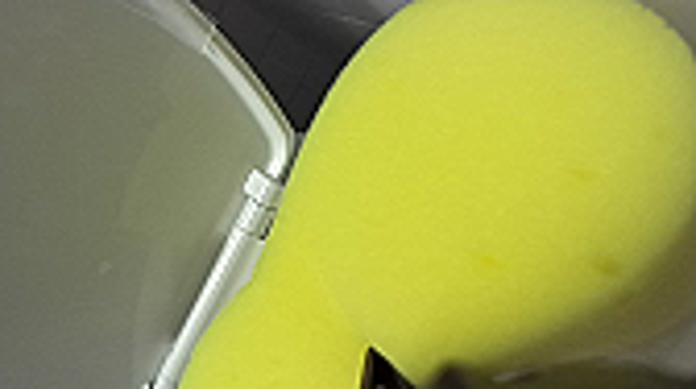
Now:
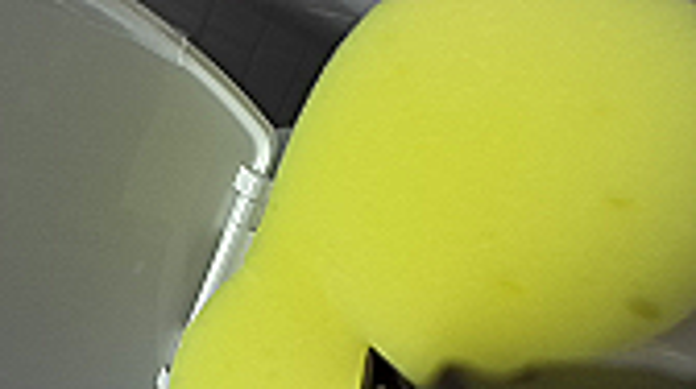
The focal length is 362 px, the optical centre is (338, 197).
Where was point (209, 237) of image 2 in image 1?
[210, 244]
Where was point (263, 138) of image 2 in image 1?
[280, 141]
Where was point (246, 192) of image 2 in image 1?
[257, 196]
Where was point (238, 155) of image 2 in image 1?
[251, 159]
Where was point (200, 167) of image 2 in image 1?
[211, 167]
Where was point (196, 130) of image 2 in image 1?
[212, 127]
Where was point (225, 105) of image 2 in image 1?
[245, 104]
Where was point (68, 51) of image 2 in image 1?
[85, 26]
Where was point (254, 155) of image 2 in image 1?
[269, 158]
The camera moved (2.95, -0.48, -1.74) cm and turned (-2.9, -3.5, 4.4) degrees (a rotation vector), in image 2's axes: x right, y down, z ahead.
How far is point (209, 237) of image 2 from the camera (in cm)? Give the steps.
Match in image 1: (210, 244)
Lens distortion: small
Without the rotation = (210, 244) rotated by (2.9, 3.5, -4.4) degrees = (238, 233)
Parallax in x = 238 - 209 = 29 px
Pixels from centre = 238 - 338 = -100 px
Depth = (focal length * move right - pixels from centre * move ahead) / parallax = (362 * 2.95 - (-100) * (-1.74)) / 29 = (1067.9 - 174) / 29 = 893.9 / 29 = 30.8 cm
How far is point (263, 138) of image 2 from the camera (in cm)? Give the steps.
Match in image 1: (280, 141)
Lens distortion: small
Without the rotation = (280, 141) rotated by (2.9, 3.5, -4.4) degrees = (297, 126)
Parallax in x = 297 - 263 = 34 px
Pixels from centre = 297 - 338 = -41 px
Depth = (focal length * move right - pixels from centre * move ahead) / parallax = (362 * 2.95 - (-41) * (-1.74)) / 34 = (1067.9 - 71.34) / 34 = 996.56 / 34 = 29.3 cm
